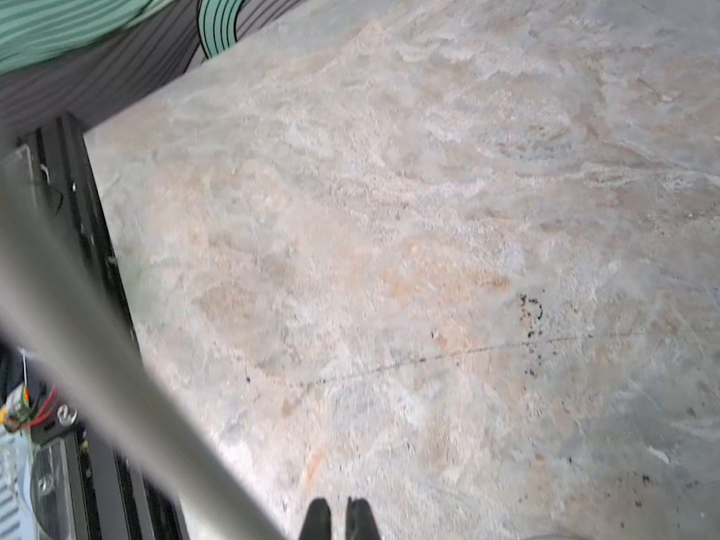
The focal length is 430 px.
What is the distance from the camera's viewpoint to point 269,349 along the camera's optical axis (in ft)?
1.123

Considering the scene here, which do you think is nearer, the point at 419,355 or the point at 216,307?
the point at 419,355

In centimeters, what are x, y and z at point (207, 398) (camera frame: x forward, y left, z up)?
(33.2, 12.2, -9.6)

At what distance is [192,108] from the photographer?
50.6 cm

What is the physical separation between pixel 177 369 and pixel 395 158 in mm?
266

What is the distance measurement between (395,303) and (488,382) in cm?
8.7

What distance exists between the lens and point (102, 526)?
301mm

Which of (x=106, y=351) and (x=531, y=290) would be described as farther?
(x=531, y=290)

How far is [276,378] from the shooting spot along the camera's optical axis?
1.082 feet

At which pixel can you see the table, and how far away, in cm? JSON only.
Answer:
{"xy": [501, 199], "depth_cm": 36.8}

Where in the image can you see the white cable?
(111, 376)

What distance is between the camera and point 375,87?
0.462 m

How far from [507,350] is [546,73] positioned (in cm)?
26.8

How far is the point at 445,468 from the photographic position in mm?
281

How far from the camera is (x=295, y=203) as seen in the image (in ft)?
1.344

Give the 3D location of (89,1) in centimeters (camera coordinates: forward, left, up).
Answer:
(49.2, 32.0, 29.6)

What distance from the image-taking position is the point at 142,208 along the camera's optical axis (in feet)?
1.460

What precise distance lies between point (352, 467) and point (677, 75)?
415 millimetres

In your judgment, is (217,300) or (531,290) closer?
(531,290)
